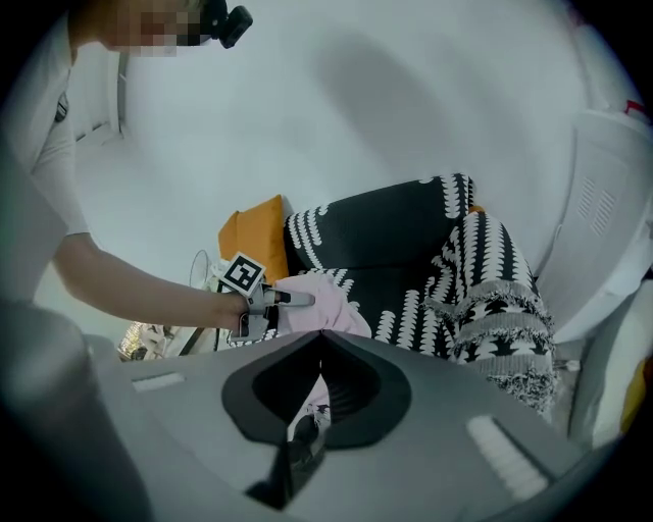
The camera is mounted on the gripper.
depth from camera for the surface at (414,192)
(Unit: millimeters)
About 425 millimeters
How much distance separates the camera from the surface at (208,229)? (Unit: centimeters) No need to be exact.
About 131 centimeters
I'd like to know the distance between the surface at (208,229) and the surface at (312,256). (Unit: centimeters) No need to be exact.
About 123 centimeters
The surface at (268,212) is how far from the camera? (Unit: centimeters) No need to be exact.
About 72 centimeters
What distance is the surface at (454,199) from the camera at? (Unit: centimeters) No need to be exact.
About 36 centimeters
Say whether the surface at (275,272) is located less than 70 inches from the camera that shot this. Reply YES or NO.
YES
